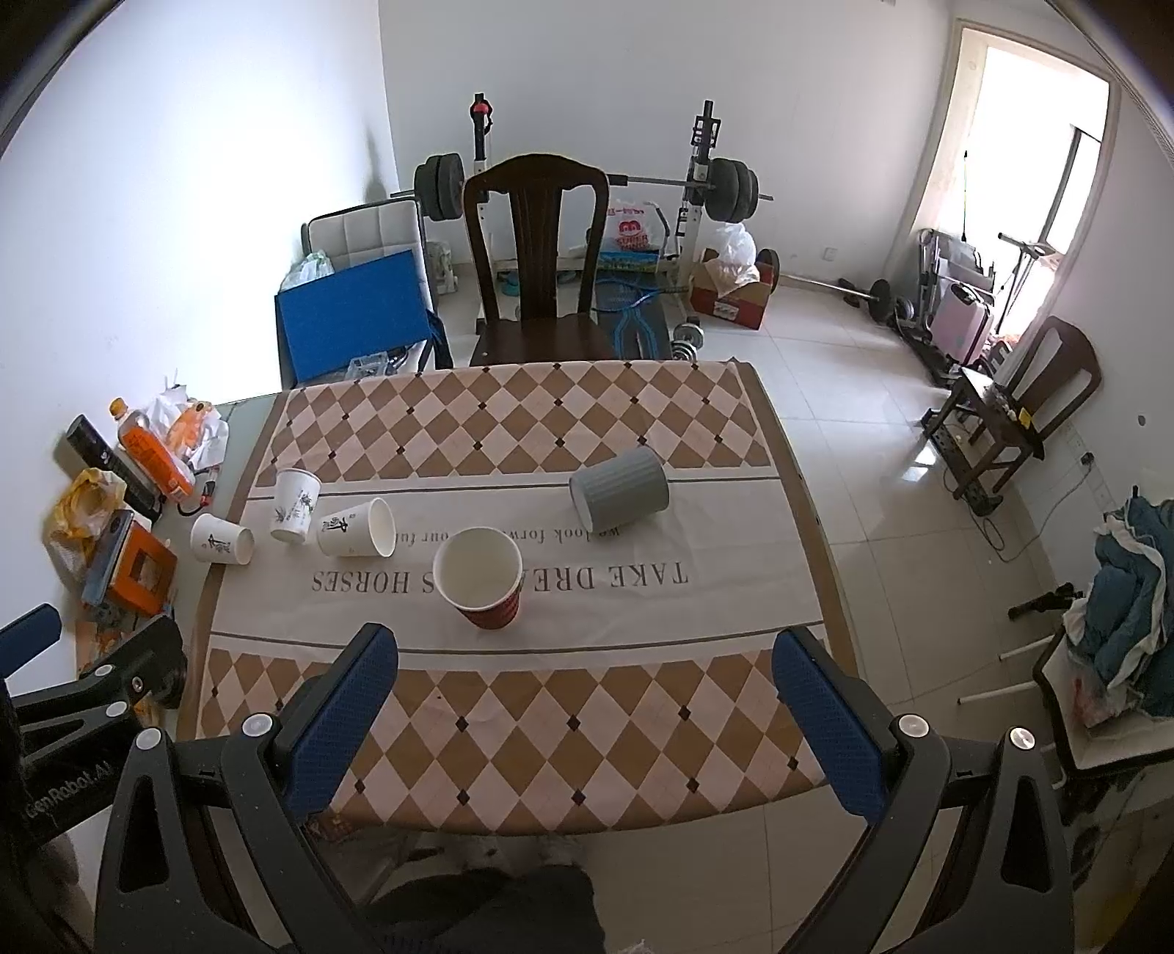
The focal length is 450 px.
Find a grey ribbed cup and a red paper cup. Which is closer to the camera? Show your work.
Grey ribbed cup: at (625, 488), depth ≈ 52.7 cm
Red paper cup: at (478, 561), depth ≈ 45.2 cm
Compare the depths: 45.2 < 52.7
Closer: red paper cup
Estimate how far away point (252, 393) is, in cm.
95.4
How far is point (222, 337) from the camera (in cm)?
79.0
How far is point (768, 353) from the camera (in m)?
1.987
